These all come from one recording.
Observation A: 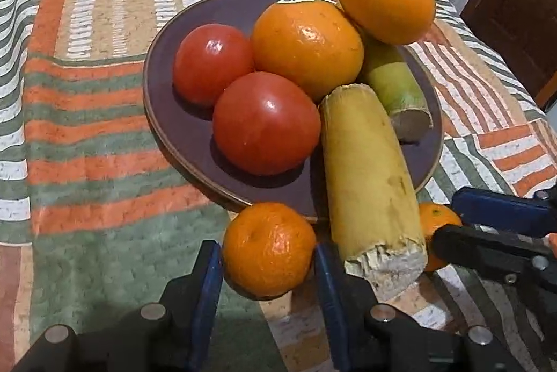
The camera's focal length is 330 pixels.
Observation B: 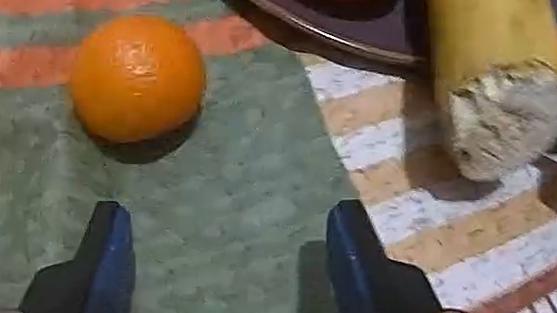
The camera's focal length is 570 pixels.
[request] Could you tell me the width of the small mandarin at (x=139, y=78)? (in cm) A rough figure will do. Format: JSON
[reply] {"estimate_cm": 4}
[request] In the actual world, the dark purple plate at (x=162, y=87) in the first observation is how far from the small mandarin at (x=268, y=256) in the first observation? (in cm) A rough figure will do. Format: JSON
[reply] {"estimate_cm": 11}
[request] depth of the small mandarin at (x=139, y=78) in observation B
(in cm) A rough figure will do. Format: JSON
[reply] {"estimate_cm": 14}
